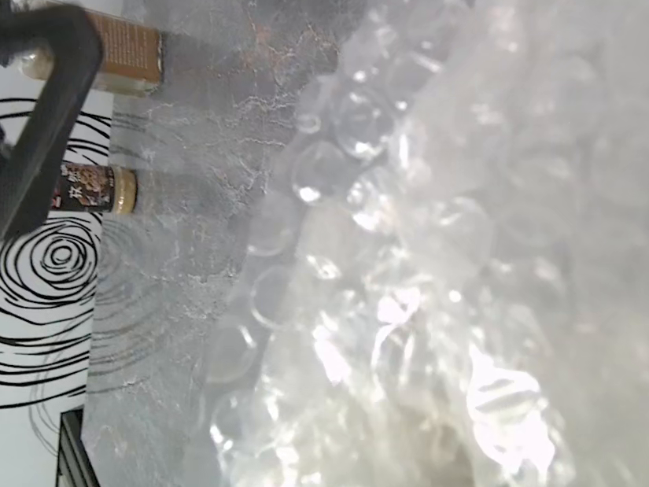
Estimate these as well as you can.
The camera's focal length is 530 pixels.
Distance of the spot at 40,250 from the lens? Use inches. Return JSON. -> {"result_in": 23.7}
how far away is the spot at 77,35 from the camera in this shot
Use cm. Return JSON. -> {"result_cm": 17.1}
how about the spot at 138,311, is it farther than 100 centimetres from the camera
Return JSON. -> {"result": false}
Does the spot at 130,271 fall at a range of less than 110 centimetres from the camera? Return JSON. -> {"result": true}
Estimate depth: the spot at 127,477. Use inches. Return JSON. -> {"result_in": 19.3}
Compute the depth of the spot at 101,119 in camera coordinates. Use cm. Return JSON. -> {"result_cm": 59.1}
